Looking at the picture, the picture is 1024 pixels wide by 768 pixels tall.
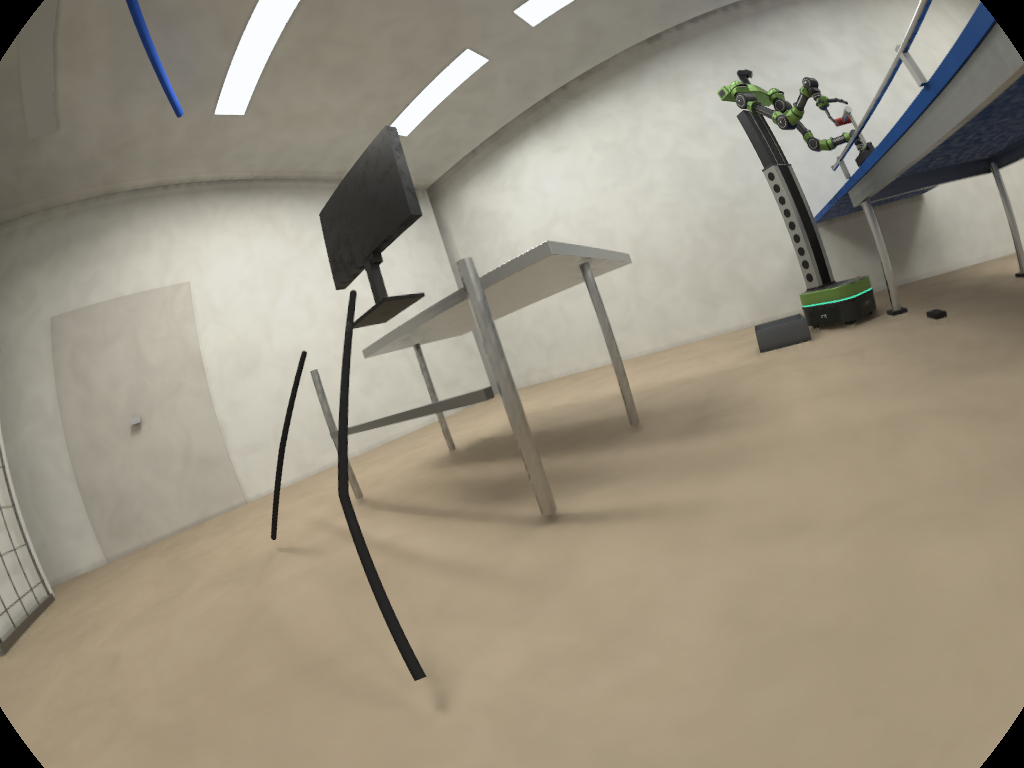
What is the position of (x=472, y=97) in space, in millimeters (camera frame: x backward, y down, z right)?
(-3253, -3267, -450)

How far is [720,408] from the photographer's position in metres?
1.249

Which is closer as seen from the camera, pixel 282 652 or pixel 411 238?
pixel 282 652

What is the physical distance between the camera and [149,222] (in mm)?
2082

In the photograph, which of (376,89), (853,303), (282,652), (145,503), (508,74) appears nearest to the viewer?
(282,652)

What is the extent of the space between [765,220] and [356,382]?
462.5 centimetres

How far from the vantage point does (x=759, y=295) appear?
9.900ft

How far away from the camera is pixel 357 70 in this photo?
7.396 ft

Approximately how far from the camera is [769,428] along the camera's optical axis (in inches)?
35.11

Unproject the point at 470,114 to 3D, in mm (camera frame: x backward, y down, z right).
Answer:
(-3574, -3271, -504)

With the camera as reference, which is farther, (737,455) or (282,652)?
(737,455)

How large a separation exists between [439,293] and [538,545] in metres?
4.588

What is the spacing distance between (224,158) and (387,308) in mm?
3491

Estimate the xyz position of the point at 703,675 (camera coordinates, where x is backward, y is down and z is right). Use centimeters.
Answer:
(-29.8, 35.3, 23.2)

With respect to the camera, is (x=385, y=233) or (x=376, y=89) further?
(x=376, y=89)

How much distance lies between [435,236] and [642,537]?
17.325 ft

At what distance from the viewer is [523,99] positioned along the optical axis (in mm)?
3526

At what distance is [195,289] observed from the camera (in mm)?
2505

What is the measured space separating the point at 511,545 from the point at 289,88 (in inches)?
152.00

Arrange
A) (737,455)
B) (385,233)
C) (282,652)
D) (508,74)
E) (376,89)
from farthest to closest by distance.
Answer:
(508,74)
(376,89)
(385,233)
(737,455)
(282,652)

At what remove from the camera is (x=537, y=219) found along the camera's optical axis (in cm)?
432.0

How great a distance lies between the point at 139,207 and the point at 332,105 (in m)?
2.294

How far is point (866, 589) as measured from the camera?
26.2 centimetres
